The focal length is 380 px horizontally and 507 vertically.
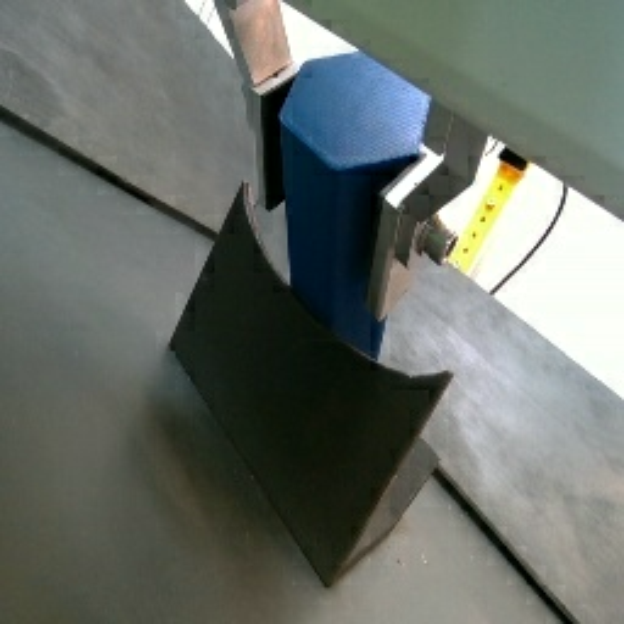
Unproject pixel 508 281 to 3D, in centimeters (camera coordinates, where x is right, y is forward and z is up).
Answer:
(29.3, 54.5, 3.6)

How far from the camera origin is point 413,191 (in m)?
0.108

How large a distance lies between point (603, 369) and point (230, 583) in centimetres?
55.0

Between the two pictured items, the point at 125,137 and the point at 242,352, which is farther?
the point at 125,137

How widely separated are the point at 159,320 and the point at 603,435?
15.88 inches

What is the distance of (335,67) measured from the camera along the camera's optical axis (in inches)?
5.29

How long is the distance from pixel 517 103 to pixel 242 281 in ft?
0.439

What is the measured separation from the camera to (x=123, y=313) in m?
0.194

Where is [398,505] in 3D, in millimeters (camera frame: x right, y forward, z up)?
(52, 210, -79)

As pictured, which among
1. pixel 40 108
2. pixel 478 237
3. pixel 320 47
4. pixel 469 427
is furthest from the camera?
pixel 320 47

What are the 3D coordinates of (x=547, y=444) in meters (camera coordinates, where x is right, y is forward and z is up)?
(0.226, 0.352, -0.091)

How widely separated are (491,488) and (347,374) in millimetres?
249

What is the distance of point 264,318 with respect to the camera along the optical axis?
172mm

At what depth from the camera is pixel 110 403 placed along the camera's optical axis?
0.454ft

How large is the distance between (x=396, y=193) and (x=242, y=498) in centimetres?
10.2

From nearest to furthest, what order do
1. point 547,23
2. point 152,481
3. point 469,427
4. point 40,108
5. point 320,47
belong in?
point 547,23
point 152,481
point 40,108
point 469,427
point 320,47

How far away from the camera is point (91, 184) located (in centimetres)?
31.6

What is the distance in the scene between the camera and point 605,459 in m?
0.347

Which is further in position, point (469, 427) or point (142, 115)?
point (142, 115)

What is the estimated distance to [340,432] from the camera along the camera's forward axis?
14.8 cm

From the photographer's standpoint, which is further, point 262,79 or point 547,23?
point 262,79

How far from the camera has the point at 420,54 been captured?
76 mm

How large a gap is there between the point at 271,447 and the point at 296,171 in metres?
0.087
